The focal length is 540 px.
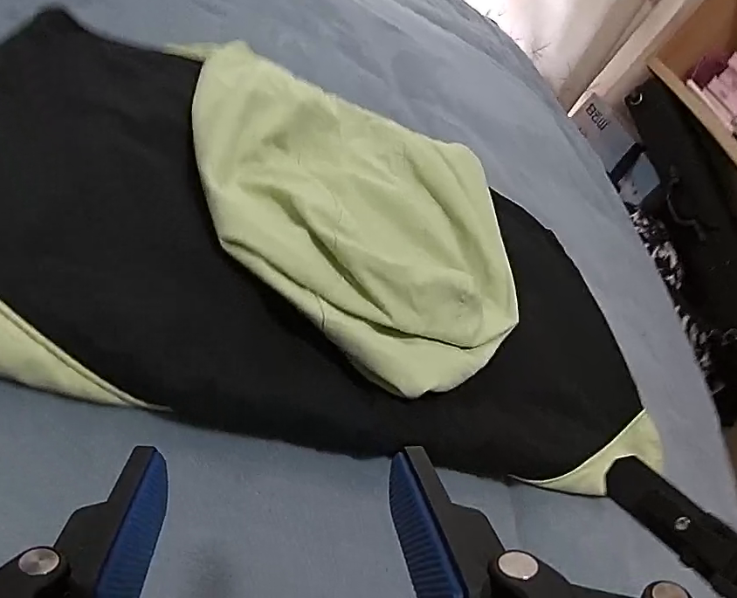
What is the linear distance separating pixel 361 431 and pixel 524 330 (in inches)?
7.97

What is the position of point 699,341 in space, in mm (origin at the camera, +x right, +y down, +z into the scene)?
(703, 78, 977)

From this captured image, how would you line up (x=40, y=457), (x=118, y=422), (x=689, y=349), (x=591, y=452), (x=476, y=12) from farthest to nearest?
(x=476, y=12), (x=689, y=349), (x=591, y=452), (x=118, y=422), (x=40, y=457)

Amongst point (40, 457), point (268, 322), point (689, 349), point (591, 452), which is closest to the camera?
point (40, 457)

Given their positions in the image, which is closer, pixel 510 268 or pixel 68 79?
pixel 68 79

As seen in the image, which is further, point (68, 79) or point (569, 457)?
point (569, 457)

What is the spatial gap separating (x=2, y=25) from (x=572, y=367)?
540mm

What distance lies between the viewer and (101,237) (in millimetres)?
235

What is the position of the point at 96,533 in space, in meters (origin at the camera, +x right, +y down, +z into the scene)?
(-0.044, 0.039, 0.075)

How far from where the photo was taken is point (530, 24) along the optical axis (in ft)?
4.160

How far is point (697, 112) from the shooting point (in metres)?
1.051

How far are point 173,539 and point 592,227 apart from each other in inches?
27.38

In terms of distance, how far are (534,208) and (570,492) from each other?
370mm

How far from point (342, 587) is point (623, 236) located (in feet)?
2.470

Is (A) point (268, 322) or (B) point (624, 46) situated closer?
(A) point (268, 322)

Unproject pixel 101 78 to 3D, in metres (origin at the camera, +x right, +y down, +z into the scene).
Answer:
(-0.171, -0.151, 0.305)

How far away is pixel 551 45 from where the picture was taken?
126.9 centimetres

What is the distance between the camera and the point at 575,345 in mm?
452

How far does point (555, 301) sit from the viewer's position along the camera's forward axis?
0.476 meters

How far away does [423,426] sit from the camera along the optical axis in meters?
0.295

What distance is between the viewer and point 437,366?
30.3cm

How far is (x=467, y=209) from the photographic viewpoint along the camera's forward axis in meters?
0.435

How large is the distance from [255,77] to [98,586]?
0.370 meters
